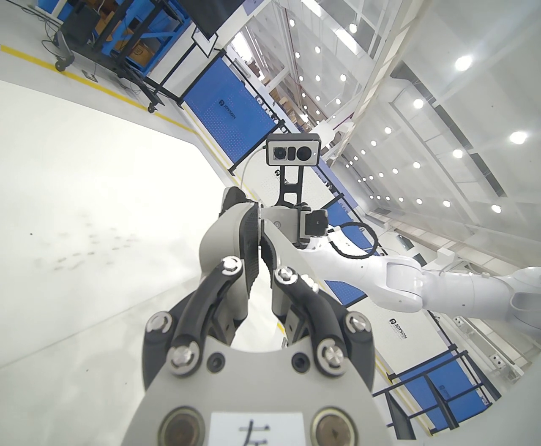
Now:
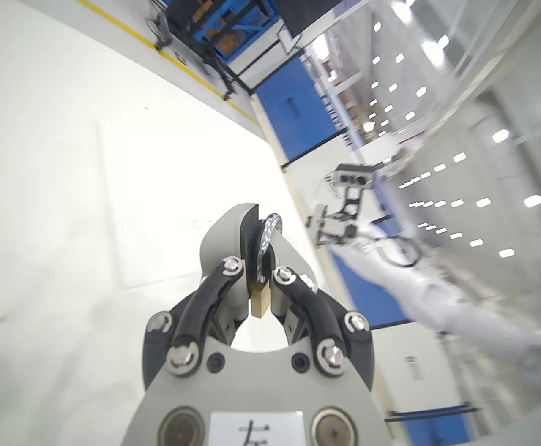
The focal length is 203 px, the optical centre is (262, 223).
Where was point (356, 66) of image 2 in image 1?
[281, 63]
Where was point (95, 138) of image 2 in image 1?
out of view
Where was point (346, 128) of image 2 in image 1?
[282, 121]
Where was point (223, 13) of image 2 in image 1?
[129, 22]
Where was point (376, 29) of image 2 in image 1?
[291, 25]
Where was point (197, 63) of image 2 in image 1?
[110, 79]
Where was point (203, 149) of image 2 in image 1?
[80, 159]
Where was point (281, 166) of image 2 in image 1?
[228, 170]
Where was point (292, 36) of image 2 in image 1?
[208, 37]
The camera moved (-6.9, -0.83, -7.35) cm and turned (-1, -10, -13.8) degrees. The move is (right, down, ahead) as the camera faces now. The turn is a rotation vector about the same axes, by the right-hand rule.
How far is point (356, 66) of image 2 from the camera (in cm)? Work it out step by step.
Match in image 1: (281, 63)
Lens distortion: too large to triangulate
Estimated depth: about 412.6 cm
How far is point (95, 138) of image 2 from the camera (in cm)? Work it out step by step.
Match in image 1: out of view, so can't triangulate
Estimated depth: about 21.2 cm
